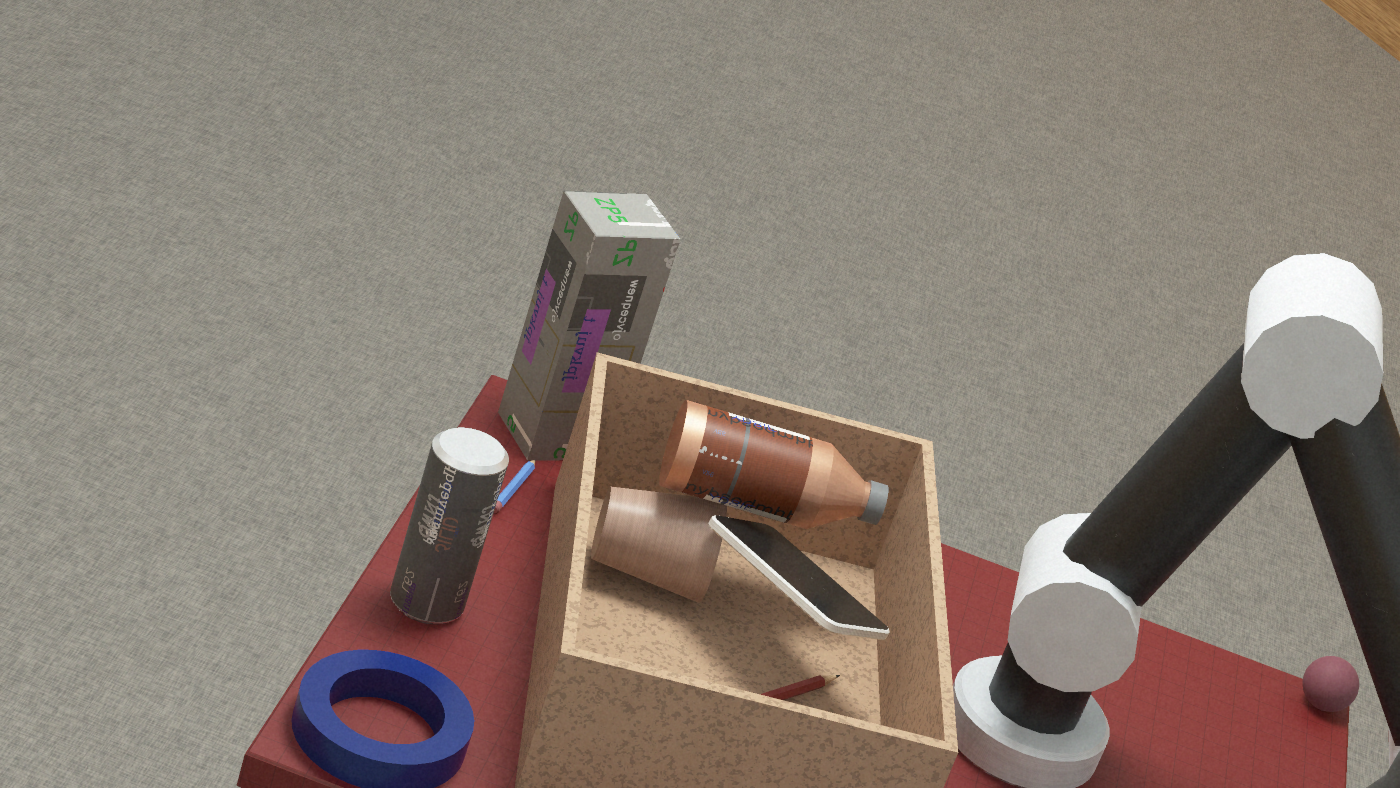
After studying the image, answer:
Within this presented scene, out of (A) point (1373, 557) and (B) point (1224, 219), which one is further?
(B) point (1224, 219)

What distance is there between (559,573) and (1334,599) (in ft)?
7.341

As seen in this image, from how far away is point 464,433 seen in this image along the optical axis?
75.84 inches

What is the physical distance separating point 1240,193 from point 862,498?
3.162 metres

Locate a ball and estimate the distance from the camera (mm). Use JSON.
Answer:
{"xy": [1330, 683], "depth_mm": 2171}

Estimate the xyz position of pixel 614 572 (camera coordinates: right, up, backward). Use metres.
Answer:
(-0.062, -0.130, -2.075)

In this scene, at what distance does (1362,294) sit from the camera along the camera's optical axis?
1.852 meters

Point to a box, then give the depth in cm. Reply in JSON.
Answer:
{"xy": [585, 311], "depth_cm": 211.2}

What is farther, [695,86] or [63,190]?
[695,86]

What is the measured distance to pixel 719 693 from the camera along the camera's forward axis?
1783 mm

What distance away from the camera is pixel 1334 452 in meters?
1.832

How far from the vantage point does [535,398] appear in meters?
2.162

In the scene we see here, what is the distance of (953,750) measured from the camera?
5.911 ft

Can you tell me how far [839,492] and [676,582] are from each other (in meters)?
0.133

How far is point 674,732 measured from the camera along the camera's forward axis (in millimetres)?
1799

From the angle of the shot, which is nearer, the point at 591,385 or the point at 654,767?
the point at 654,767

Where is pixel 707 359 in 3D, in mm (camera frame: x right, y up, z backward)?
(11, 48, -4002)

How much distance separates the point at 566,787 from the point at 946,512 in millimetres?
2055

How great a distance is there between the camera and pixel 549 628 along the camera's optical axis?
1891 millimetres
